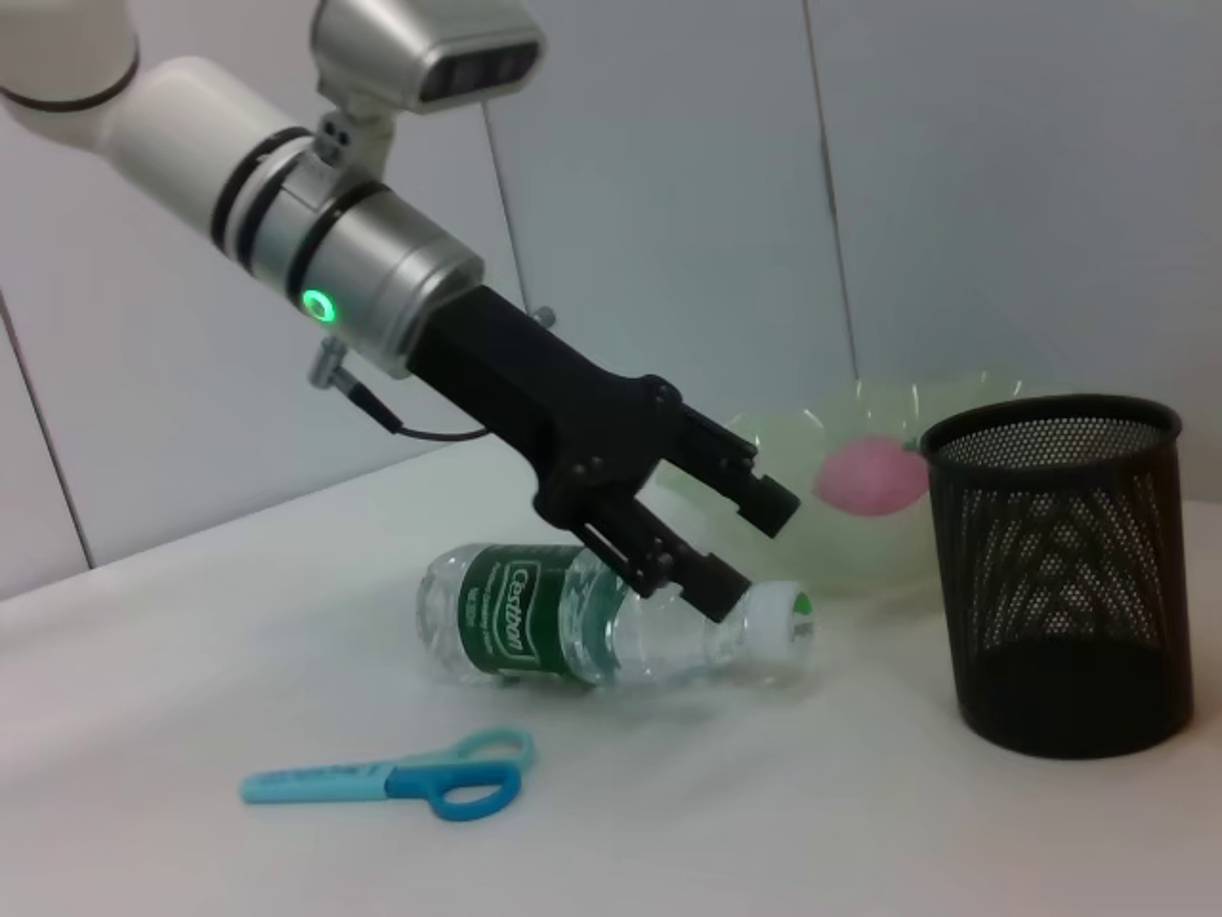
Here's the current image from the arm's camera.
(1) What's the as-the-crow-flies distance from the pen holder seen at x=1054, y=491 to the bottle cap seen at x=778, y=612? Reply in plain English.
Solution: Looks like 13.0 cm.
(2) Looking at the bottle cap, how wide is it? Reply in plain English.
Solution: It's about 2.8 cm across.
